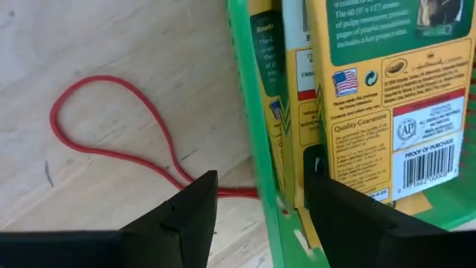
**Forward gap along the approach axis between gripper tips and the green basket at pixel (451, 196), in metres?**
0.008m

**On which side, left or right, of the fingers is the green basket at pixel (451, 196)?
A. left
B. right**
B.

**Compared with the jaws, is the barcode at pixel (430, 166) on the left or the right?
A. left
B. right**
B.

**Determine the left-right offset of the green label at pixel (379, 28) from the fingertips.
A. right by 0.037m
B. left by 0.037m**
A.

